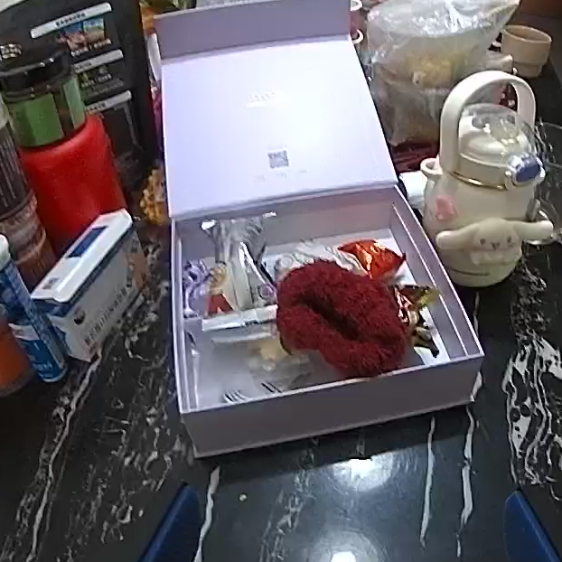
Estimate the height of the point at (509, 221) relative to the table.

It's 0.09 m up.

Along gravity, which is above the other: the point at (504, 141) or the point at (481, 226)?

It's the point at (504, 141).

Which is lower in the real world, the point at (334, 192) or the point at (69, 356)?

The point at (69, 356) is lower.

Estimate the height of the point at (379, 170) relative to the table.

Its height is 0.07 m.

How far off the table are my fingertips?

The tips are 0.24 m up.

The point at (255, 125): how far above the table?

Its height is 0.10 m.

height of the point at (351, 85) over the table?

Its height is 0.11 m.

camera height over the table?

The camera is at 0.37 m.

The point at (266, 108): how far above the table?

Its height is 0.10 m.

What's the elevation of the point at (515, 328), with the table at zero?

Its height is 0.00 m.

